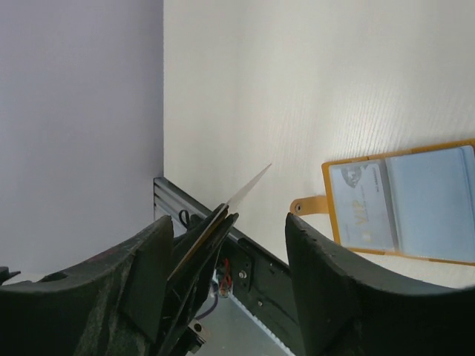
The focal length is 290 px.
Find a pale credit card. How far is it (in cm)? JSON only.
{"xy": [360, 183], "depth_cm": 30.1}
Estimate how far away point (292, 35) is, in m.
0.349
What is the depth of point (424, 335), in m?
0.046
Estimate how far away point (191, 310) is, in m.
0.189
